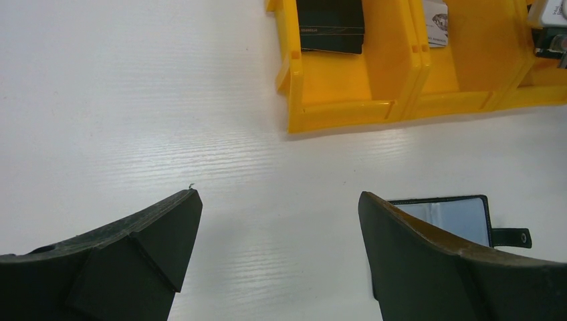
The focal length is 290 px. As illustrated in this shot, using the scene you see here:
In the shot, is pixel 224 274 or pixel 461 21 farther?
pixel 461 21

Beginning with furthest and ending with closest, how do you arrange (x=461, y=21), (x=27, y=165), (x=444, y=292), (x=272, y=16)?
(x=461, y=21), (x=272, y=16), (x=27, y=165), (x=444, y=292)

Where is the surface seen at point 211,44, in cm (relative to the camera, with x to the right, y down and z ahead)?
(-7.8, -12.3, 29.8)

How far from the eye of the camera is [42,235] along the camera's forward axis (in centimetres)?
25.0

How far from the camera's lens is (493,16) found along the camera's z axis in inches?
11.82

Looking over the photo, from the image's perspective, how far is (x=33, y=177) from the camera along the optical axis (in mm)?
253

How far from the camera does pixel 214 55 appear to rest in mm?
297

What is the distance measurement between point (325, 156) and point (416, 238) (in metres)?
0.230

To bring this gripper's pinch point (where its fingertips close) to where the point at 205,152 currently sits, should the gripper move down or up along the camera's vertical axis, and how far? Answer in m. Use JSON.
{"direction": "up", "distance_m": 0.028}

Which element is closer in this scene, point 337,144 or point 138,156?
point 138,156

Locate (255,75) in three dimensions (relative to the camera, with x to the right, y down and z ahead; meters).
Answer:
(-0.033, -0.093, 0.304)

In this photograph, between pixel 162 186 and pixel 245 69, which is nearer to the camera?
pixel 162 186

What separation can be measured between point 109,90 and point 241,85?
0.124m

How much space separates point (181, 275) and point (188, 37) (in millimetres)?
250

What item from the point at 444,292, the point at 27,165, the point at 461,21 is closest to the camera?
the point at 444,292

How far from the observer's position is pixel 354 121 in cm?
29.2

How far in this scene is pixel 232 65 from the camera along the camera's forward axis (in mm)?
300

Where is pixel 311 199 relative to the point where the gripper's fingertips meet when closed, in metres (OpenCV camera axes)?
(0.030, 0.021, 0.154)

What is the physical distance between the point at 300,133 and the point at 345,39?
0.113m

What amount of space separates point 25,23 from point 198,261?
271mm

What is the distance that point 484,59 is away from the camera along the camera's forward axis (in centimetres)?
31.6

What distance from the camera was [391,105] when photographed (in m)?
0.283

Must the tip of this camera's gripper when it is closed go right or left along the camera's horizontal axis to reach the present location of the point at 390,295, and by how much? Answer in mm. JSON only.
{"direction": "right", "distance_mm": 41}

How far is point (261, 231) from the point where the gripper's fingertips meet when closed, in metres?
0.150

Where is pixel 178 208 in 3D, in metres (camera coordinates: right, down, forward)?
(-0.045, 0.019, 0.120)

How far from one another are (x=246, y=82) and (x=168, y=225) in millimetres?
218

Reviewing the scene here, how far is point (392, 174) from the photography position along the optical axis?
32.6cm
